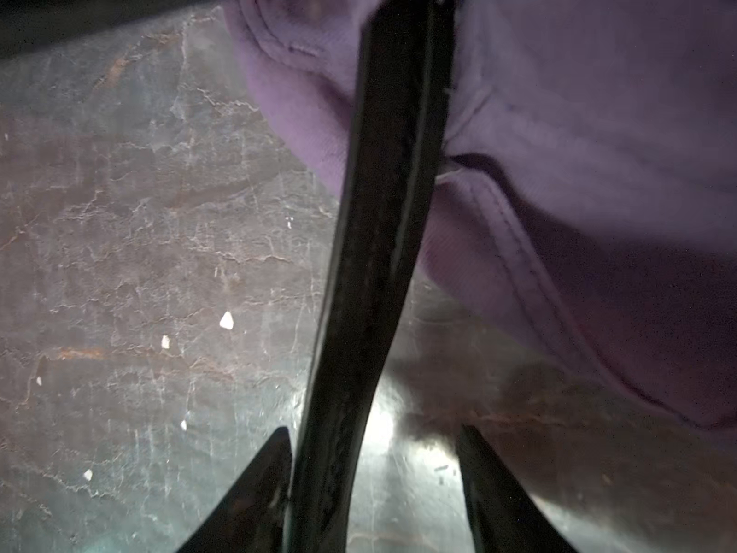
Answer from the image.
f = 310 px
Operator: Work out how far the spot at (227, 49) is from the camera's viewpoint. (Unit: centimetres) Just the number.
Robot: 16.2
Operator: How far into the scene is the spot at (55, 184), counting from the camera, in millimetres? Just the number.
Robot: 230
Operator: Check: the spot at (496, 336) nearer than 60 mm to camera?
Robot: No
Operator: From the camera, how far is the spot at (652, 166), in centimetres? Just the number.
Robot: 8.6
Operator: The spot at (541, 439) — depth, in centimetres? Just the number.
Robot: 10.6
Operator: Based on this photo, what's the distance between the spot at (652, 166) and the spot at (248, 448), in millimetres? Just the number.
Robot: 193
